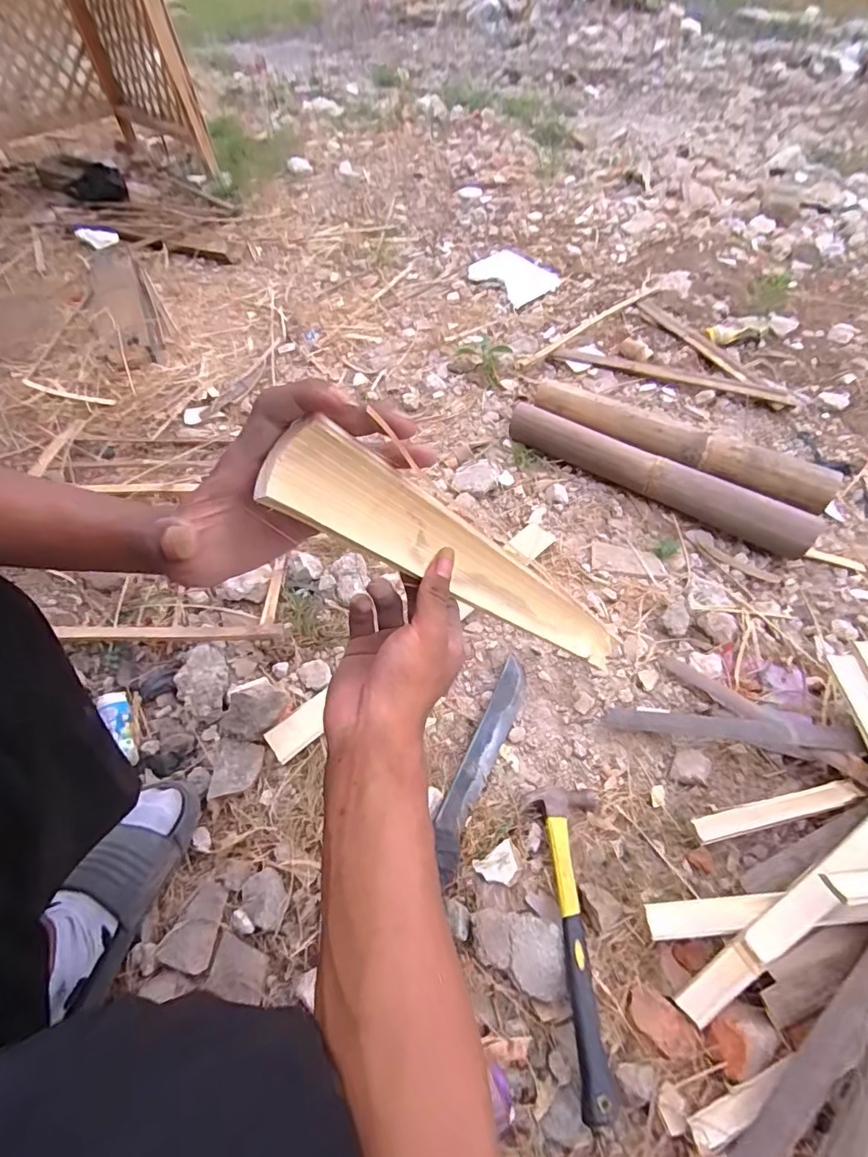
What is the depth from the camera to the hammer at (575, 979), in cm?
49.1
